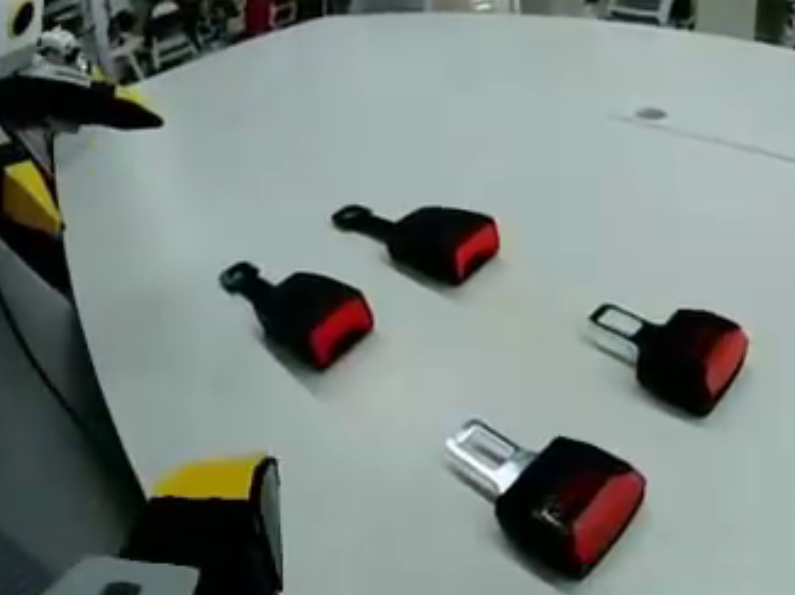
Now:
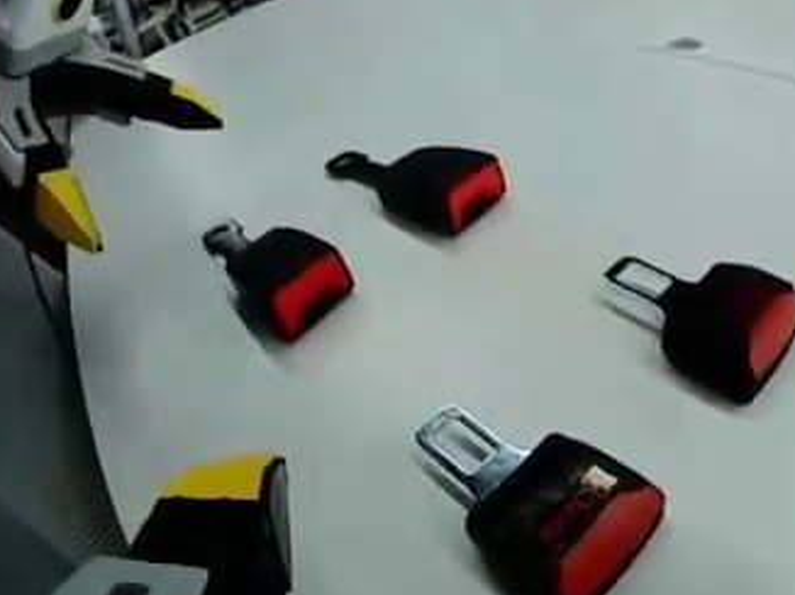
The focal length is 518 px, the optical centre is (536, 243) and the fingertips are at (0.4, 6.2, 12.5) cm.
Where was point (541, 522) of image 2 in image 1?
[557, 497]
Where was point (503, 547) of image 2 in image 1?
[523, 524]
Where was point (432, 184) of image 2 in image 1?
[440, 240]
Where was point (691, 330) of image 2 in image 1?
[659, 361]
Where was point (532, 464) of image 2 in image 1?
[543, 460]
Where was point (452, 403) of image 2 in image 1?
[474, 415]
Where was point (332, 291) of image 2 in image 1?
[357, 329]
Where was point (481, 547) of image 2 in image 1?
[503, 526]
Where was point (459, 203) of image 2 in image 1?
[463, 258]
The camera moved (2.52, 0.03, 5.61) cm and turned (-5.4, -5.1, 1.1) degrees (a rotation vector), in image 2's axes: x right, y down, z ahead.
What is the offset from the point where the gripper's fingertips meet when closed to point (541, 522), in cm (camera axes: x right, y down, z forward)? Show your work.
Match in image 1: (557, 497)
Lens distortion: significant, but it mostly cancels in the depth
With the camera's turn undone = (557, 497) rotated by (5.4, 5.1, -1.1) degrees = (606, 440)
Shift in y = 440 - 522 = -82 px
Pixels from centre = 440 - 243 = 197 px
Depth = (focal length * move down - pixels from centre * move ahead) / shift = (518 * 0.03 - 197 * 5.61) / (-82) = (15.54 - 1105.17) / (-82) = -1089.63 / (-82) = 13.3 cm
Right of the camera: about 0.2 cm
Down from the camera: about 8.0 cm
From the fingertips = (right, down, depth) - fingertips = (0.2, 8.0, 13.3) - (0.4, 6.2, 12.5) = (-0.2, 1.8, 0.8) cm
Is that point where the fingertips would close? no
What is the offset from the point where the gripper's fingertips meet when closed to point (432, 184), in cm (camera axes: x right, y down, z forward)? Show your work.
Match in image 1: (440, 240)
Lens distortion: small
With the camera's turn undone = (440, 240) rotated by (5.4, 5.1, -1.1) degrees = (486, 193)
Shift in x = 486 - 432 = 54 px
Pixels from centre = 486 - 536 = -50 px
Depth = (focal length * move right - pixels from centre * move ahead) / shift = (518 * 2.52 - (-50) * 5.61) / 54 = (1305.36 - (-280.5)) / 54 = 1585.86 / 54 = 29.4 cm
Right of the camera = (x - centre x) * depth / focal length = (432 - 536) * 29.4 / 518 = -5.9 cm
Down from the camera = (y - centre y) * depth / focal length = (184 - 243) * 29.4 / 518 = -3.3 cm
From the fingertips = (right, down, depth) - fingertips = (-5.9, -3.3, 29.4) - (0.4, 6.2, 12.5) = (-6.3, -9.5, 16.9) cm
Is that point where the fingertips would close? no
